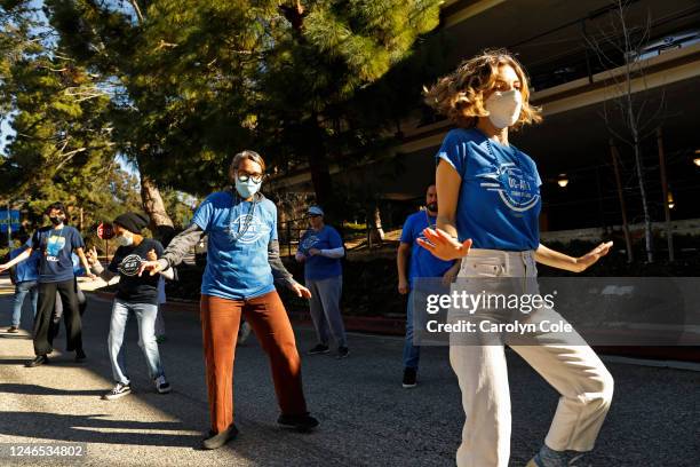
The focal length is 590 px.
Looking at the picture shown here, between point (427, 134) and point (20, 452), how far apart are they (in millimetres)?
11906

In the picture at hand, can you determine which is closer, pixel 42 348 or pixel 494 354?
pixel 494 354

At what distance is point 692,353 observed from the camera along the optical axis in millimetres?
5758

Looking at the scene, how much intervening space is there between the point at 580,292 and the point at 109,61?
41.5 feet

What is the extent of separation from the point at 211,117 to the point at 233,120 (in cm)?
68

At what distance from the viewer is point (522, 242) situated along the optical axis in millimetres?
2275

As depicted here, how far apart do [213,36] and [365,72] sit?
2.81 m

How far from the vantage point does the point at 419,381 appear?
5430 mm

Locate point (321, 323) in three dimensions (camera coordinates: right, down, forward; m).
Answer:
(-0.35, 1.13, 7.38)

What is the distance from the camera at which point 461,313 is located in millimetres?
2223

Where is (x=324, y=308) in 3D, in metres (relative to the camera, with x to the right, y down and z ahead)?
(-0.31, 0.89, 6.98)

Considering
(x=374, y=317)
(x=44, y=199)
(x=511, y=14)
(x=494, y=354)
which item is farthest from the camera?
(x=44, y=199)

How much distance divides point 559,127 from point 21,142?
21233mm

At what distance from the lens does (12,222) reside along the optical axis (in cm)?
2775

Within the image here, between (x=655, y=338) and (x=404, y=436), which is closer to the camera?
(x=404, y=436)

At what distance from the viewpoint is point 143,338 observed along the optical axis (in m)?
5.24

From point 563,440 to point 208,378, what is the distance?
229cm

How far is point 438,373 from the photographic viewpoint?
5.75 m

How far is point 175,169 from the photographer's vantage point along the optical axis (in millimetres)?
12828

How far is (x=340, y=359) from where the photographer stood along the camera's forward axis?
6.77 meters

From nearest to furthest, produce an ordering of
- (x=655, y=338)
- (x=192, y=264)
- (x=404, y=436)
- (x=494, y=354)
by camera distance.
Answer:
(x=494, y=354)
(x=404, y=436)
(x=655, y=338)
(x=192, y=264)

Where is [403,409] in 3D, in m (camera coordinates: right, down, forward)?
(0.41, 1.35, 4.50)

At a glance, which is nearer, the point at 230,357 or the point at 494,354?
the point at 494,354
